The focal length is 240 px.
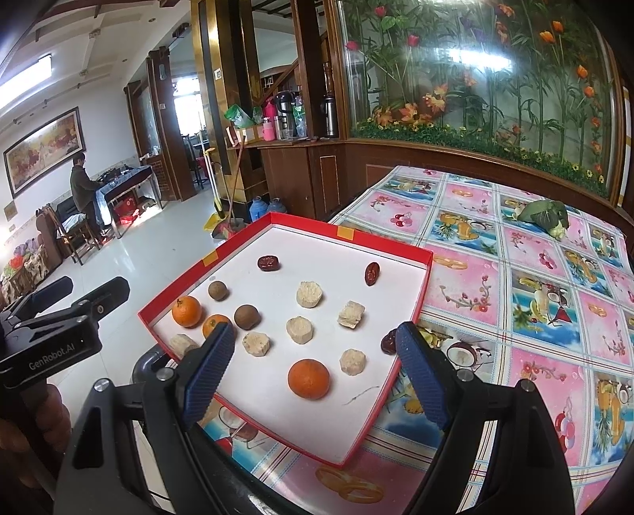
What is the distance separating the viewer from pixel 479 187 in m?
0.493

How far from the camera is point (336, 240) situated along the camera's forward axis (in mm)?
353

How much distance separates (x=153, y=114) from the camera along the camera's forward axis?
2557 millimetres

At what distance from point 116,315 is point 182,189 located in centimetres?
247.1

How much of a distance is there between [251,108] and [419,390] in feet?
7.623

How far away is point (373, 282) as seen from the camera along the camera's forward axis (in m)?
0.280

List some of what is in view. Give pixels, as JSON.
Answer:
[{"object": "red tray", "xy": [426, 273]}]

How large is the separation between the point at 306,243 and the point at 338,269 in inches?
3.04

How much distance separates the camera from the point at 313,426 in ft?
0.527

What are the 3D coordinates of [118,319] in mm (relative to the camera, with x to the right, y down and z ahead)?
(-1454, 428, 1344)

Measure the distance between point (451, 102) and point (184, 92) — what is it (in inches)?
184.65

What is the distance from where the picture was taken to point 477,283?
26.9 centimetres

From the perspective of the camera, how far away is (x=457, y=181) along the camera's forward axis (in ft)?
1.750

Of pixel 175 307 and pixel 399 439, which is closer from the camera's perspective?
pixel 399 439

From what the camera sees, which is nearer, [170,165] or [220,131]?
[220,131]

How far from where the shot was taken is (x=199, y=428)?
0.158m

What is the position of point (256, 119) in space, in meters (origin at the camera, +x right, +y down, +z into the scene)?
(-0.482, -1.189, 1.763)

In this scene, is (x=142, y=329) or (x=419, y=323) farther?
(x=142, y=329)
